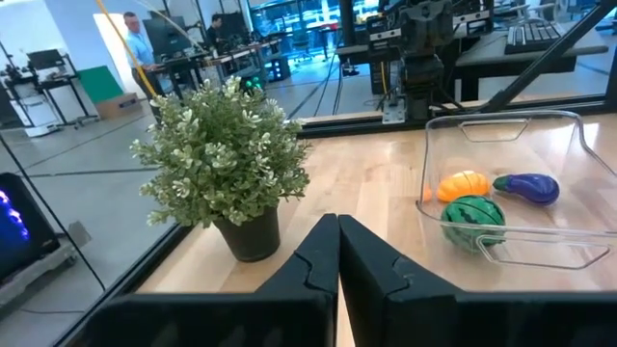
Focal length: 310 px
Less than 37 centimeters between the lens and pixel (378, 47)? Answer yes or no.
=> No
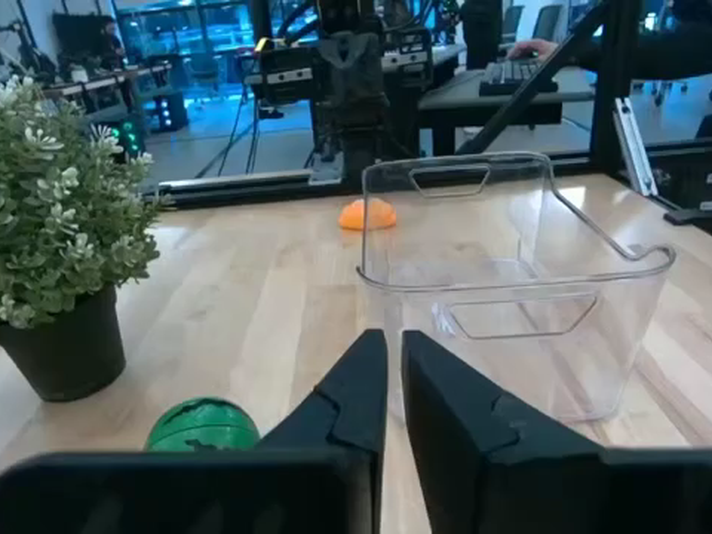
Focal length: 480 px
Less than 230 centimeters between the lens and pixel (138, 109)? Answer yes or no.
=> No
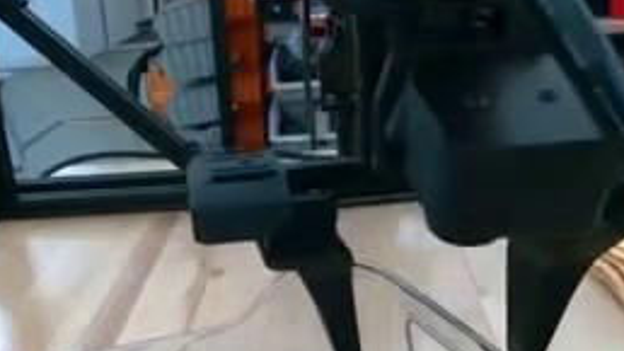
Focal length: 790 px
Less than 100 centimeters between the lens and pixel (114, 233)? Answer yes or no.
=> Yes
